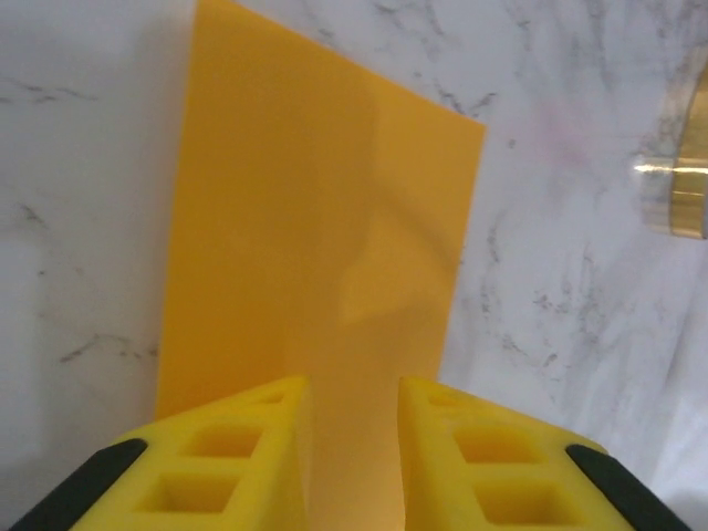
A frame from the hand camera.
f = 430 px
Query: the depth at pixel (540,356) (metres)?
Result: 0.214 m.
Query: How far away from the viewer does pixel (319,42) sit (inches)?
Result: 3.5 in.
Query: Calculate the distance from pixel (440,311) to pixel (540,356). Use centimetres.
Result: 10.2 cm.
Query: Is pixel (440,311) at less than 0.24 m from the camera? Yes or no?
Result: Yes.
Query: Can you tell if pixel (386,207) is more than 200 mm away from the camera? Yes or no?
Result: No.
